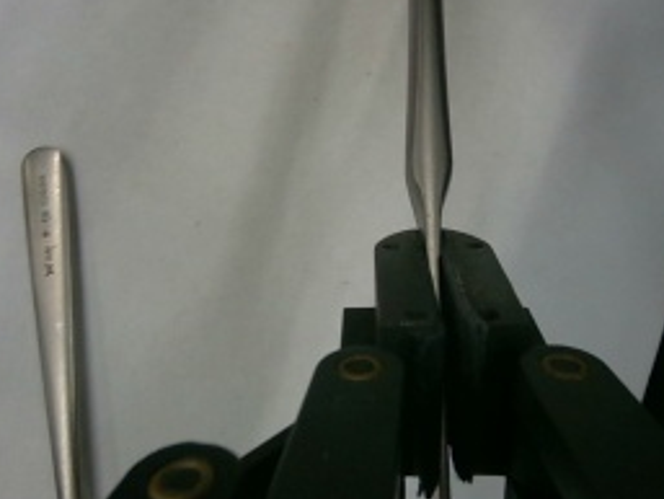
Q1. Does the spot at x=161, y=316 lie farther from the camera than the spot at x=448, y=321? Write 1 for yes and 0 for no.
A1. 1

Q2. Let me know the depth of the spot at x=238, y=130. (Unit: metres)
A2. 0.172 m

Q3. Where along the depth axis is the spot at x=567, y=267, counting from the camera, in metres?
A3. 0.165 m

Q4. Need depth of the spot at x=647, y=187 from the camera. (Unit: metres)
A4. 0.167 m

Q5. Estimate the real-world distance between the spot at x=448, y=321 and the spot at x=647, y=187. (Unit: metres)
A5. 0.119 m

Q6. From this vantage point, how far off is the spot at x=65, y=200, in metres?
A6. 0.171 m

